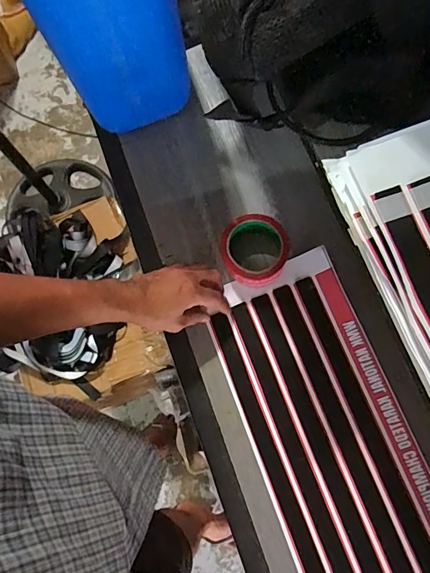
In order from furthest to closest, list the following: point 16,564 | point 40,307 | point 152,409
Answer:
point 152,409 → point 40,307 → point 16,564

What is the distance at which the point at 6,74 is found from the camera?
1.812 metres

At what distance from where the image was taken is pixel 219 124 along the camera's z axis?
2.247ft

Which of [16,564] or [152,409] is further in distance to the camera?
[152,409]

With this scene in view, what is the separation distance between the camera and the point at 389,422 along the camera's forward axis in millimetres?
571

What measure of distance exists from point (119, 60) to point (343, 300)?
0.469m

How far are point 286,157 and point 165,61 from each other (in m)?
0.229

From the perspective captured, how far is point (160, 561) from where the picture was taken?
1.937 feet

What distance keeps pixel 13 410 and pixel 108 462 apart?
0.696ft

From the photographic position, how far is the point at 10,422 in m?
0.338

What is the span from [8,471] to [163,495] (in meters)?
1.170

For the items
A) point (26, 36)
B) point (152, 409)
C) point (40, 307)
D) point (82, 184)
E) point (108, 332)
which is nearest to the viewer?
point (40, 307)

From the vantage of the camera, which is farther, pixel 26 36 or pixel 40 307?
pixel 26 36

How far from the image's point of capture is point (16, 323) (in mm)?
440

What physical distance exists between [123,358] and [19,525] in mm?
739

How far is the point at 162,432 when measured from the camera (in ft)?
4.252

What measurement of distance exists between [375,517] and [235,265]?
1.320 feet

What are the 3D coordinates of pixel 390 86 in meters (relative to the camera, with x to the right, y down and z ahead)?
(0.144, -0.164, 0.339)

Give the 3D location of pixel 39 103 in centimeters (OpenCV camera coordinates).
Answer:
(-75.5, -78.4, 177.2)

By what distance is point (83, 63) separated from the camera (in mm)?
594

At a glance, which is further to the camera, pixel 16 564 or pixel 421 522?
pixel 421 522

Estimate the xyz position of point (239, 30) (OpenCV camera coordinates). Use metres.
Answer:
(0.017, -0.183, 0.295)

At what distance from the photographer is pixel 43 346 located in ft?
3.312
